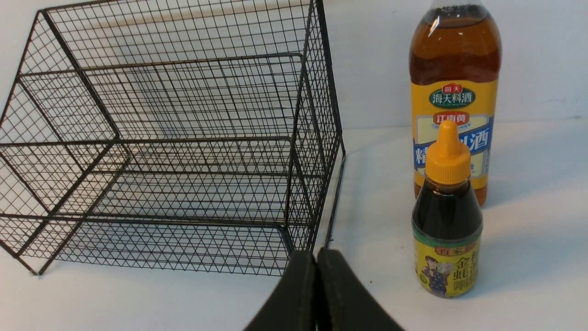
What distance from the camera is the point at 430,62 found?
0.358 metres

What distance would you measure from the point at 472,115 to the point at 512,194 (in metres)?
0.144

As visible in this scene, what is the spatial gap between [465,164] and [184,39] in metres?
0.426

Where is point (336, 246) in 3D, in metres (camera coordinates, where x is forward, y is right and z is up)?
(0.465, 0.037, -0.082)

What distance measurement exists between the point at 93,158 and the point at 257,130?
259mm

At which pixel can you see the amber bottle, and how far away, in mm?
(452,68), 355 mm

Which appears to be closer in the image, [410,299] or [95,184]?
[410,299]

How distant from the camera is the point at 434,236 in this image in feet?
1.111

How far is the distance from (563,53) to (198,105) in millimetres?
489

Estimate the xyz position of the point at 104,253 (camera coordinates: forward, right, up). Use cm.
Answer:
(53.2, -25.2, -10.2)

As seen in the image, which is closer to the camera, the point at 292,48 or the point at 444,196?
the point at 444,196

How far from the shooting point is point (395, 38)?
519 mm

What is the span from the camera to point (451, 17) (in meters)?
0.340

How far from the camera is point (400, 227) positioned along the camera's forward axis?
467 mm

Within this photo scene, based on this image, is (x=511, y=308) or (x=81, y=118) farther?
(x=81, y=118)

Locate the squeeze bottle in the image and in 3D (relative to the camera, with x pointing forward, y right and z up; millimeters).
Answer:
(447, 216), at (326, 113, -34)

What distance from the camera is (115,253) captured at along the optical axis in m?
0.527

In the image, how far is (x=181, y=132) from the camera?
68.8 cm

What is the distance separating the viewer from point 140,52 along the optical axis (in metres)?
0.599
